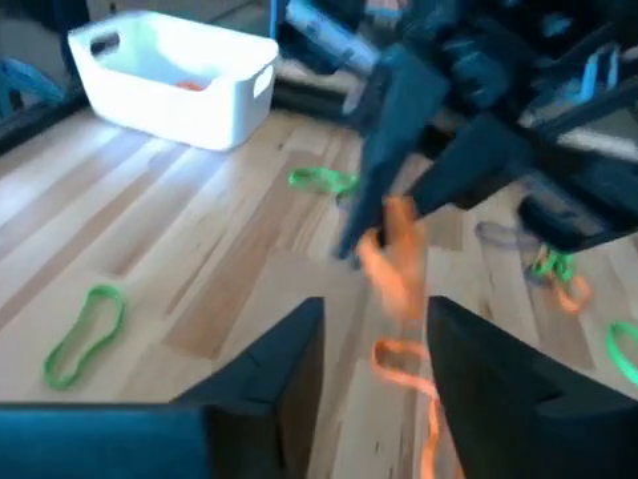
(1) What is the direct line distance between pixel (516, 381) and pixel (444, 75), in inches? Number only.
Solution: 5.4
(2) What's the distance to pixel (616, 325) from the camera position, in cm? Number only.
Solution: 34.4
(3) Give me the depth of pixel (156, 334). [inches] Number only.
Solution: 11.4
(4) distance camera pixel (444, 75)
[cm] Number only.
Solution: 16.8
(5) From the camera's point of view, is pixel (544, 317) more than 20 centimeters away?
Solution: yes
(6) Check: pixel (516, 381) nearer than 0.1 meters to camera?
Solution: yes
